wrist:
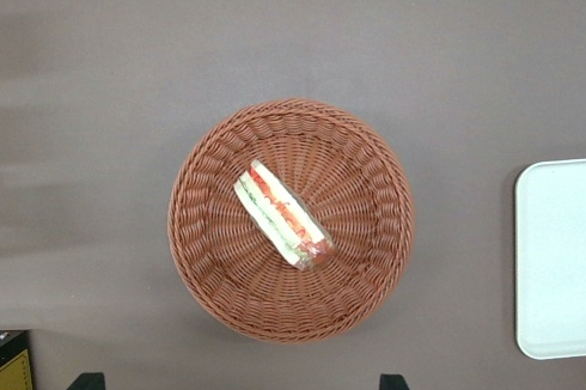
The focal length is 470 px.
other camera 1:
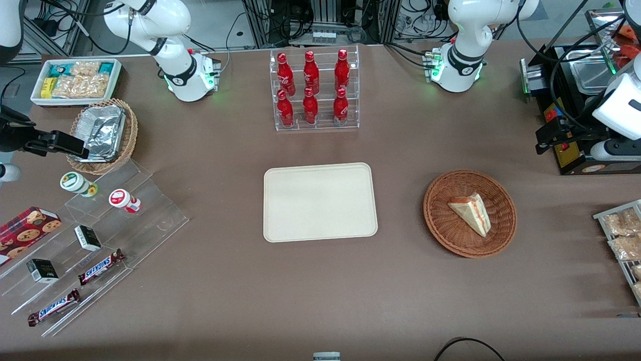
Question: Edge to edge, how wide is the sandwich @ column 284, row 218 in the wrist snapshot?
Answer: 2.1 inches

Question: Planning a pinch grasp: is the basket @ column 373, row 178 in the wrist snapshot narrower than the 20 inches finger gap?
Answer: yes

